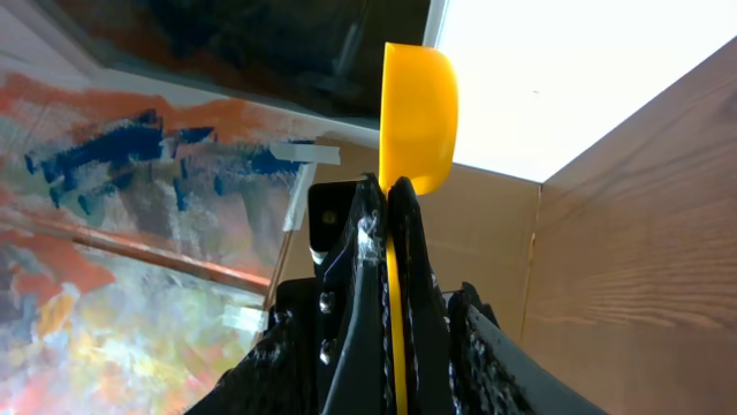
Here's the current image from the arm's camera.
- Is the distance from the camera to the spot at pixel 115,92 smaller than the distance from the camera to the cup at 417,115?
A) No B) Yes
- A
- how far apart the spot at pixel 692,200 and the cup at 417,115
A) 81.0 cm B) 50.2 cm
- B
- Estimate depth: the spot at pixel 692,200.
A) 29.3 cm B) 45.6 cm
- B
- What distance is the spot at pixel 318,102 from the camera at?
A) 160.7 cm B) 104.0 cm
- B
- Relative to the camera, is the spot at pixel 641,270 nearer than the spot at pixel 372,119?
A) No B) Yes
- B
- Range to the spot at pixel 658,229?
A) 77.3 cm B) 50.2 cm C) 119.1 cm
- B
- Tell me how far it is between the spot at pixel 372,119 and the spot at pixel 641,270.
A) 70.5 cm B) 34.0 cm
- A
